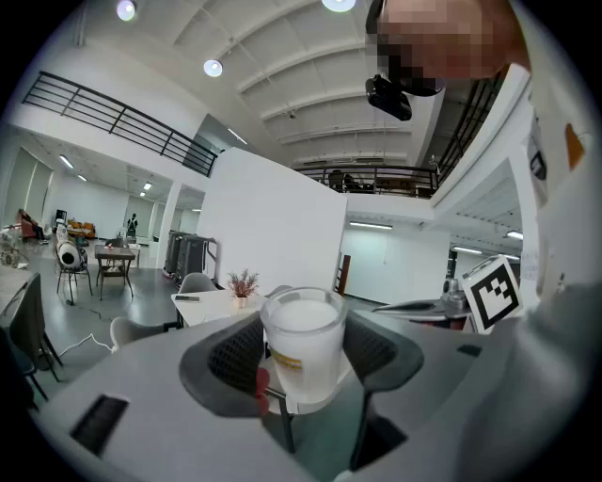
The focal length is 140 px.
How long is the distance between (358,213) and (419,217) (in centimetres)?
140.8

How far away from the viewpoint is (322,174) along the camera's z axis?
393.2 cm

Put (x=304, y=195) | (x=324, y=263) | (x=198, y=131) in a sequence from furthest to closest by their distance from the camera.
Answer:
(x=198, y=131)
(x=304, y=195)
(x=324, y=263)

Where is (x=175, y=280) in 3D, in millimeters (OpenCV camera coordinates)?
(-2606, 798, 2283)

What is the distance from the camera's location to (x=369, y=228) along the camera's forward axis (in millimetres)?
4219

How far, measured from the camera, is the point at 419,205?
2629 millimetres

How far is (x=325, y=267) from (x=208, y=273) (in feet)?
7.753

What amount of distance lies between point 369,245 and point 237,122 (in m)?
6.229

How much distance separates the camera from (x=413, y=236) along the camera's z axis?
3.595 meters

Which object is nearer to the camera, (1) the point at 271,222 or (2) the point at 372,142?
(1) the point at 271,222

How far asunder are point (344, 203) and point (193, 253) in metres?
2.732

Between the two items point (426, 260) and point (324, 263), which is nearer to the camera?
point (324, 263)

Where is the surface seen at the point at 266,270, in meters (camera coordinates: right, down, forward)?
(-0.592, 0.486, 2.267)

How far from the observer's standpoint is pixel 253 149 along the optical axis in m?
5.118

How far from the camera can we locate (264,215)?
7.955ft

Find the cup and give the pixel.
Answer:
(303,350)

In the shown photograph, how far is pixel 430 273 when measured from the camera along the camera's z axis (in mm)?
3257

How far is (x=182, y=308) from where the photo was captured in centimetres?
64.5
